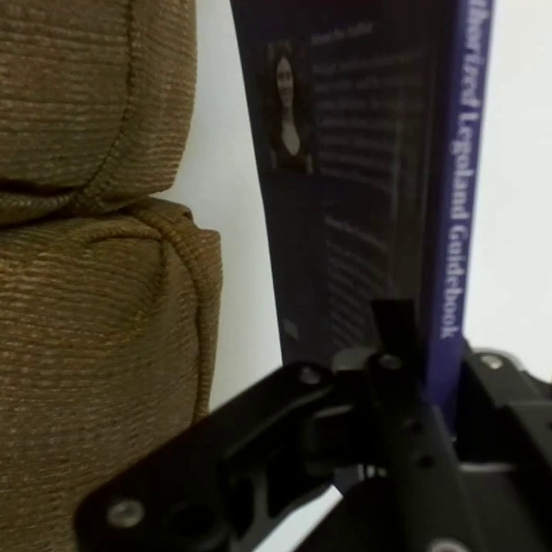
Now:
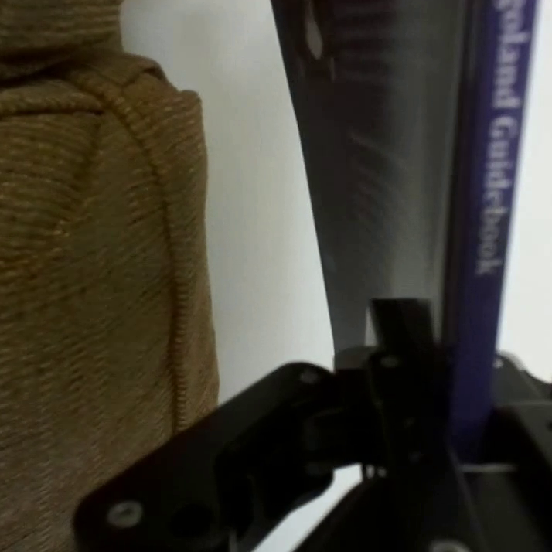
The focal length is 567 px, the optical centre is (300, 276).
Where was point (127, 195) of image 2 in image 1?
[177, 298]
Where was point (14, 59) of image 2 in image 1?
[112, 201]
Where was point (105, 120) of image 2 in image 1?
[165, 246]
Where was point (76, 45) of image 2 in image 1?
[150, 194]
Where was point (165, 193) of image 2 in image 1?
[201, 300]
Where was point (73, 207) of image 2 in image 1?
[148, 301]
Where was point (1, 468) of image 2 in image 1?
[76, 501]
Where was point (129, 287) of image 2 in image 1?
[173, 368]
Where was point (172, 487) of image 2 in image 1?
on the gripper
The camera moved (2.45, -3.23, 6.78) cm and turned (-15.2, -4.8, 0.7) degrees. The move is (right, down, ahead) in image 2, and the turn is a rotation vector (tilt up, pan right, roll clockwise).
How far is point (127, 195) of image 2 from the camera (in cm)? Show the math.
Same point in image 1: (177, 298)
Lens distortion: small
Corrected for the turn = (177, 298) rotated by (15.2, 4.8, -0.7) degrees = (223, 147)
Disparity in x = 223 − 127 = 96 px
Pixels from centre = 223 − 300 = -77 px
Depth = (focal length × move right − pixels from centre × move ahead) / disparity = (567 × 2.45 − (-77) × 6.78) / 96 = (1389.15 − (-522.06)) / 96 = 1911.21 / 96 = 19.9 cm
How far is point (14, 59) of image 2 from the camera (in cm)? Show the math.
Same point in image 1: (112, 201)
Lens distortion: small
Corrected for the turn = (112, 201) rotated by (15.2, 4.8, -0.7) degrees = (150, 45)
Disparity in x = 150 − 14 = 136 px
Pixels from centre = 150 − 300 = -150 px
Depth = (focal length × move right − pixels from centre × move ahead) / disparity = (567 × 2.45 − (-150) × 6.78) / 136 = (1389.15 − (-1017)) / 136 = 2406.15 / 136 = 17.7 cm
